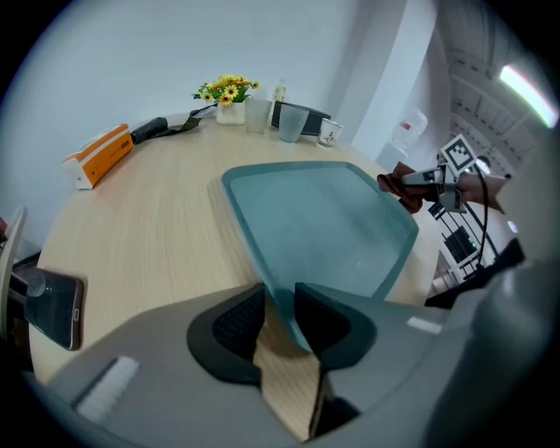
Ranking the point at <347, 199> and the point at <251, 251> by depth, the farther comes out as the point at <347, 199>.
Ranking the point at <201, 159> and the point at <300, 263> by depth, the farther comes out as the point at <201, 159>.
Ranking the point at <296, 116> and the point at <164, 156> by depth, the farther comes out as the point at <296, 116>.
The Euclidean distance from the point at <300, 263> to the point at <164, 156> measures 13 inches.
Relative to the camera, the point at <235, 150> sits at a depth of 10 inches.
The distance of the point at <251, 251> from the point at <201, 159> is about 8 inches.
